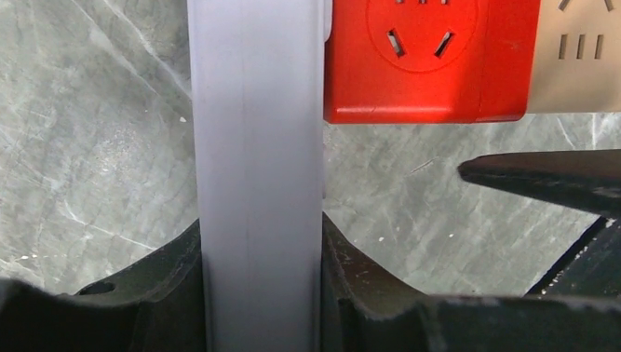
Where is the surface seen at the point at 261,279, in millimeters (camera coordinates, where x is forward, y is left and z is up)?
(98, 12, -25)

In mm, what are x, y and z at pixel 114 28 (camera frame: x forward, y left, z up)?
(161, 82, 62)

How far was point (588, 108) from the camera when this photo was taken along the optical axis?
0.138m

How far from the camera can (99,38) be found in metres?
0.161

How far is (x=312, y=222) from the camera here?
3.75 inches

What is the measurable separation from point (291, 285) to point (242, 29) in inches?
2.37

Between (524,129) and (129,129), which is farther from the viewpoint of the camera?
(524,129)

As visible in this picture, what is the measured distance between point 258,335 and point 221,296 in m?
0.014

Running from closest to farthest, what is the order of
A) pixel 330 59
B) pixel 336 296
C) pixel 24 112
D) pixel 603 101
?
1. pixel 336 296
2. pixel 330 59
3. pixel 603 101
4. pixel 24 112

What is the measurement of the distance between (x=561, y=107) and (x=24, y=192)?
21.9 centimetres

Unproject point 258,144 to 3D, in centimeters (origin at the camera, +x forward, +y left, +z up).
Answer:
(8.9, 1.2, 0.7)

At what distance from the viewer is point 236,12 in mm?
82

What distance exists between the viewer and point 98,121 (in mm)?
172

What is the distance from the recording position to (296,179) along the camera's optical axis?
0.092 m

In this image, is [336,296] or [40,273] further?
[40,273]

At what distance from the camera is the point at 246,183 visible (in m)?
0.091

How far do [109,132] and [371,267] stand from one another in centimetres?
13.9

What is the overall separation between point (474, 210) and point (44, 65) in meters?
0.231

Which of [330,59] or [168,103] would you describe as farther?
[168,103]

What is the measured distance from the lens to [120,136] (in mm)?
177

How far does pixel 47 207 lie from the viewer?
0.180 metres

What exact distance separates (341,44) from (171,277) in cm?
7.1

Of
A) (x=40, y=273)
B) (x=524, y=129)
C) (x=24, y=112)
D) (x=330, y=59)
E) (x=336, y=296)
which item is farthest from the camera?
(x=524, y=129)
